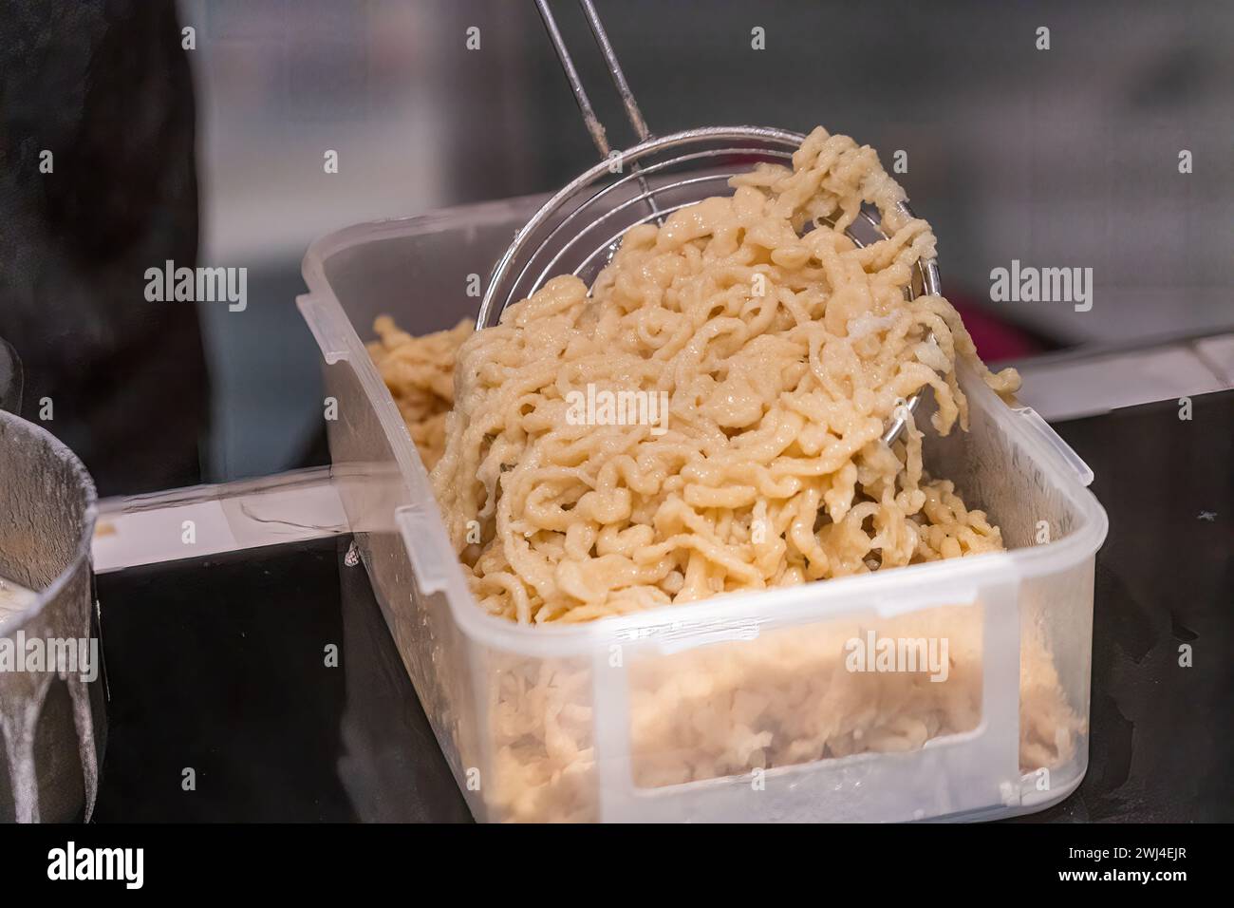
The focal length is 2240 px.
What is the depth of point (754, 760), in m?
0.72
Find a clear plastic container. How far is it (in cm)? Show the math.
Location: (717, 655)
Endpoints: (334, 476), (1087, 747)
Span in the image = √((1087 − 334)² + (747 − 476)²) = 800 px
Real span ≈ 25.9 cm
Distance = focal length × real span ÷ span in the image = 2240 × 25.9 ÷ 800 = 72.5 cm
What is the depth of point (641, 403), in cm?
80.9
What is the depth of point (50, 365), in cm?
101.7
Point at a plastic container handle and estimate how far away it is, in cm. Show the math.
Location: (1056, 444)
Endpoints: (1019, 406), (1091, 483)
Span in the image = √((1091 − 1019)² + (483 − 406)²) = 105 px
Real span ≈ 3.6 cm
Distance = focal length × real span ÷ span in the image = 2240 × 3.6 ÷ 105 = 76.8 cm
